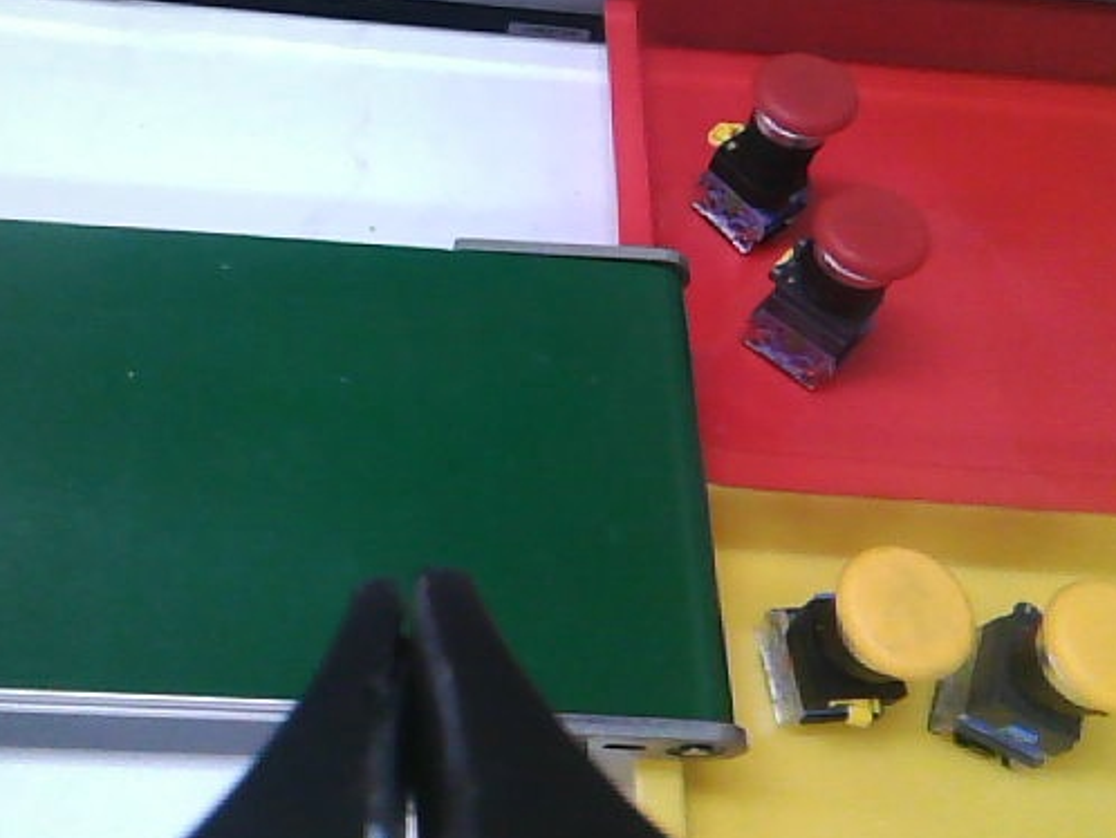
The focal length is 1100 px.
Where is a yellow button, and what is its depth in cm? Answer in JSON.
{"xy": [901, 610], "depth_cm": 30.1}
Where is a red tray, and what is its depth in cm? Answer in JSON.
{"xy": [987, 386], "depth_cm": 42.5}
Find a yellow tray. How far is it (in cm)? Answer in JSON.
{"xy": [872, 825], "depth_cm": 34.3}
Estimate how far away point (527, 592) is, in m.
0.308
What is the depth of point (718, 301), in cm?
44.0
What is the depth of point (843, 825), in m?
0.343
